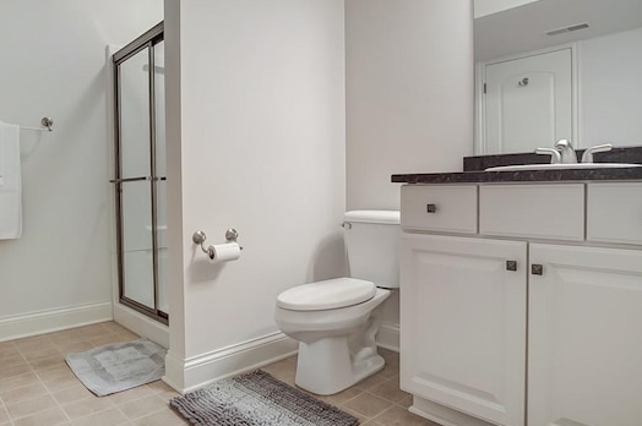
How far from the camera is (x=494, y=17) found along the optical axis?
1.87 m

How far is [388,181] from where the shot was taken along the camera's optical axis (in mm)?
2309

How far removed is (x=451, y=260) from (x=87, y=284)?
8.12 ft

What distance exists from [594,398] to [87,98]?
10.1 feet

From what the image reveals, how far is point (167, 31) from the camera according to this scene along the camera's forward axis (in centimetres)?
185

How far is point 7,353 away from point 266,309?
1.46 metres

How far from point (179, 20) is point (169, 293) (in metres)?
1.19

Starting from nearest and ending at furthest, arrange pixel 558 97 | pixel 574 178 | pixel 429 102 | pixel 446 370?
pixel 574 178 → pixel 446 370 → pixel 558 97 → pixel 429 102

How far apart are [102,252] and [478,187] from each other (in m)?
2.56

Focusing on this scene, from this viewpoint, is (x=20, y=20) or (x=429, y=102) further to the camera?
(x=20, y=20)

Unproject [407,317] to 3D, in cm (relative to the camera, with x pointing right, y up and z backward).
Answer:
(32, -38, -154)

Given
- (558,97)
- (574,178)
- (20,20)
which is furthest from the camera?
(20,20)

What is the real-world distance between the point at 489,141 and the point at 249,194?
116 cm

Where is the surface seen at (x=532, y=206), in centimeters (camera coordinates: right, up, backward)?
(63, 2, -123)

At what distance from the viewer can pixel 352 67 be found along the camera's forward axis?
2.46 m

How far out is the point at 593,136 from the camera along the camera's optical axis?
1587 millimetres

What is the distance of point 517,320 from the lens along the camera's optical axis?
4.10 ft

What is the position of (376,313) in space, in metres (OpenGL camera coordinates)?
(0.28, -0.50, -2.09)

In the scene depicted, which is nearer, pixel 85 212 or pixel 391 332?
pixel 391 332

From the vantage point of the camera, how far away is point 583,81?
5.32 feet

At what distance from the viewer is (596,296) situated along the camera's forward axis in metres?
1.11

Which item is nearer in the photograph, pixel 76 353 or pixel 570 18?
pixel 570 18

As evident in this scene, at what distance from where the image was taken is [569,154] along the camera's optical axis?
149 centimetres
